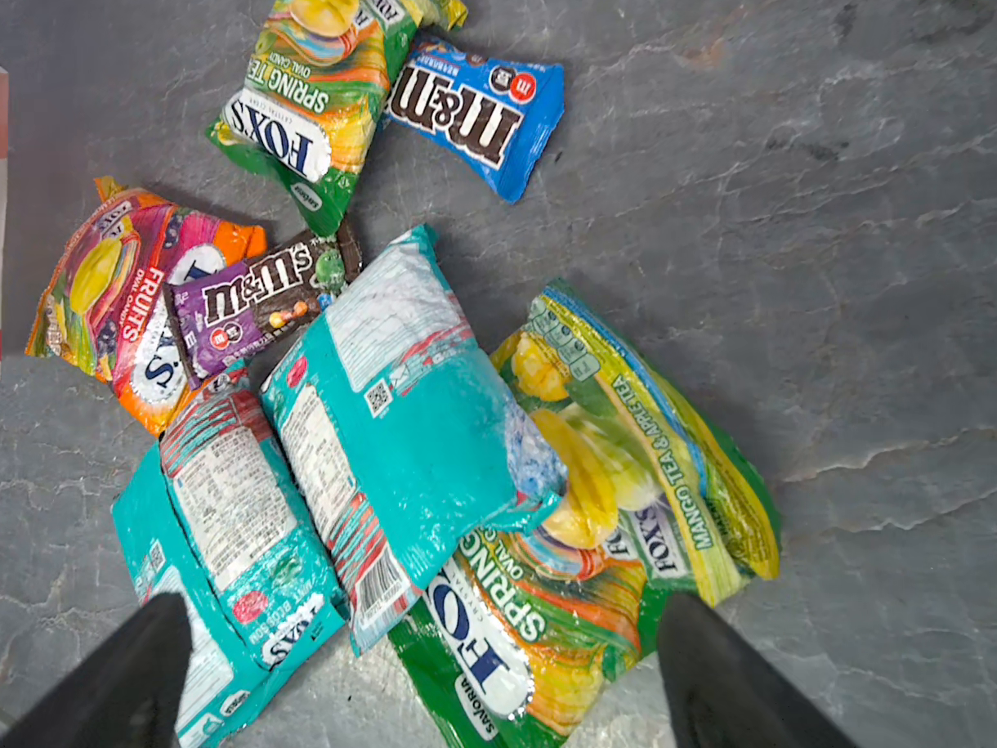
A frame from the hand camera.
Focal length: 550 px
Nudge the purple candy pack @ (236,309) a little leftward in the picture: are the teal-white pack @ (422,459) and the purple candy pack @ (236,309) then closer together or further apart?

further apart

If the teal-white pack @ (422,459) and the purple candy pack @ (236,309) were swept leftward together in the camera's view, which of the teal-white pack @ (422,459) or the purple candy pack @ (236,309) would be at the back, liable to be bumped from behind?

the teal-white pack

